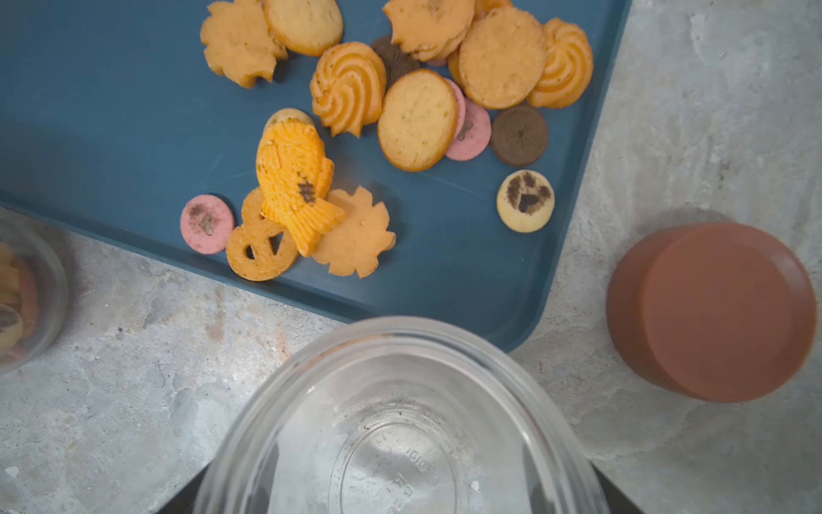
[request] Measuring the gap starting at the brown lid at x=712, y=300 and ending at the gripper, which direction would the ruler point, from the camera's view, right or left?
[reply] left
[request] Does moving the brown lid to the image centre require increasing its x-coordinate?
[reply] no
